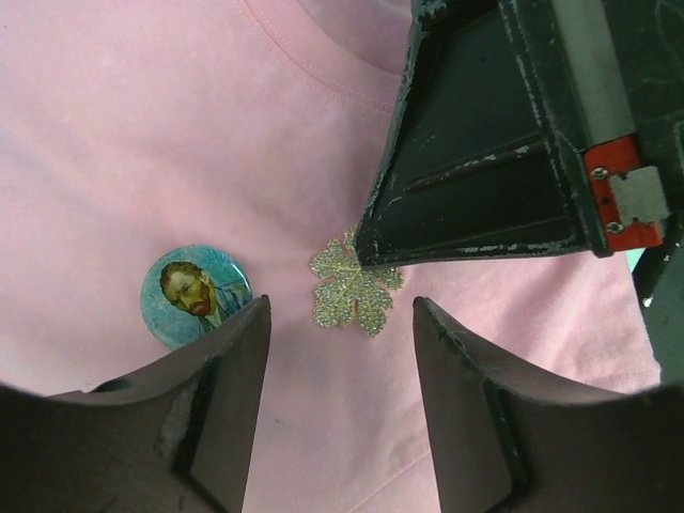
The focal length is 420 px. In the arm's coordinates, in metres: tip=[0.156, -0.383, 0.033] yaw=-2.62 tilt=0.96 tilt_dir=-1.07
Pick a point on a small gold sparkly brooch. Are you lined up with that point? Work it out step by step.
Small gold sparkly brooch: pixel (357, 296)
Going straight down, the gripper lands at: (339, 307)
Error right in the image ≈ 0.007 m
Error up in the image ≈ 0.005 m
Image right, in the arm's axes = (cos(yaw), sin(yaw)) = (cos(-2.62), sin(-2.62)) = (-0.867, -0.498)
Image up, in the arm's axes = (-sin(yaw), cos(yaw)) = (0.498, -0.867)
Move = error right × image right + error up × image up = 0.007 × (-0.867, -0.498) + 0.005 × (0.498, -0.867) = (-0.004, -0.008) m
Target = tip + move = (0.156, -0.383) + (-0.004, -0.008) = (0.152, -0.391) m
Distance to move = √((-0.004)² + (-0.008)²) = 0.009 m
Lined up (within 0.02 m)? 0.009 < 0.02, so yes
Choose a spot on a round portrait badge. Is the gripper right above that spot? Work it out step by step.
Round portrait badge: pixel (196, 285)
Going straight down, the gripper lands at: (339, 307)
Error right in the image ≈ -0.056 m
Error up in the image ≈ 0.009 m
Image right, in the arm's axes = (cos(yaw), sin(yaw)) = (cos(-2.62), sin(-2.62)) = (-0.867, -0.498)
Image up, in the arm's axes = (-sin(yaw), cos(yaw)) = (0.498, -0.867)
Move = error right × image right + error up × image up = -0.056 × (-0.867, -0.498) + 0.009 × (0.498, -0.867) = (0.053, 0.020) m
Target = tip + move = (0.156, -0.383) + (0.053, 0.020) = (0.209, -0.363) m
Distance to move = √(0.053² + 0.020²) = 0.057 m
Lined up (within 0.02 m)? 0.057 ≥ 0.02, so no
